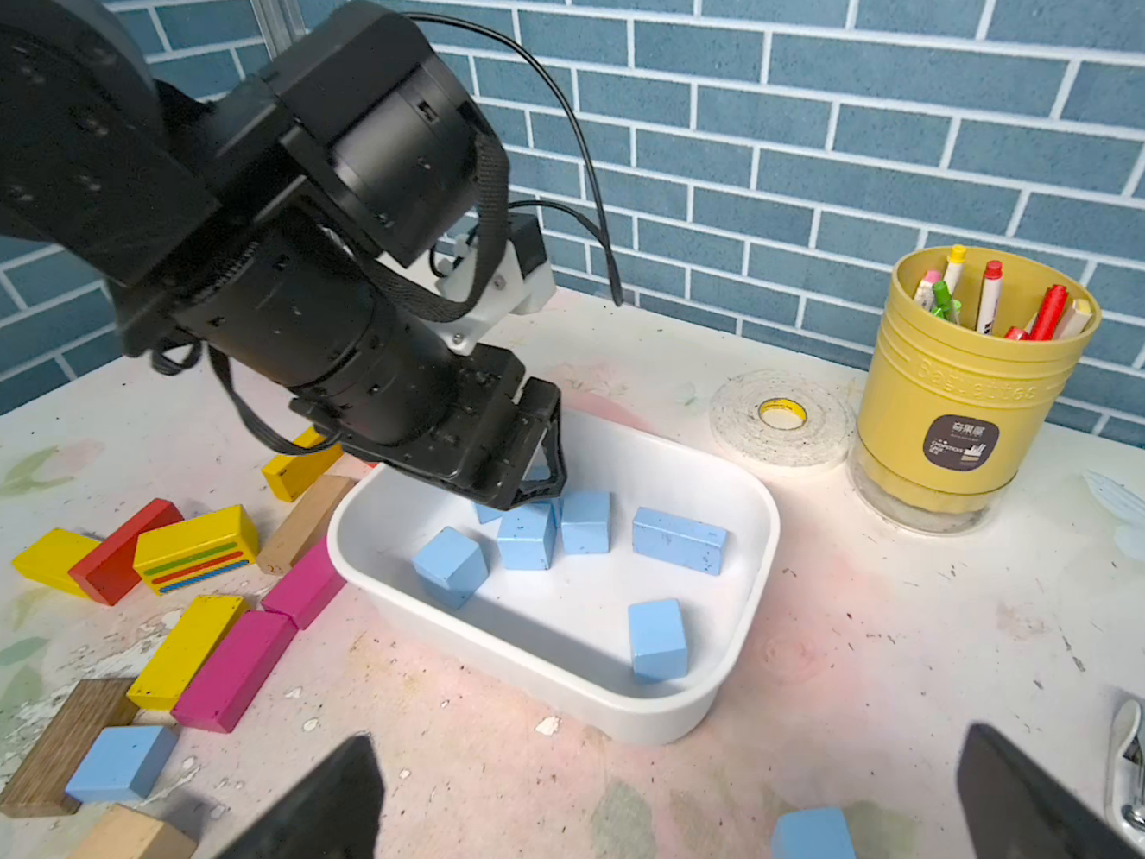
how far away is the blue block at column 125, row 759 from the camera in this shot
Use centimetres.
Roughly 29 cm from the viewpoint.

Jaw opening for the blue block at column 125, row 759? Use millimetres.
About 38 mm, judging by the image.

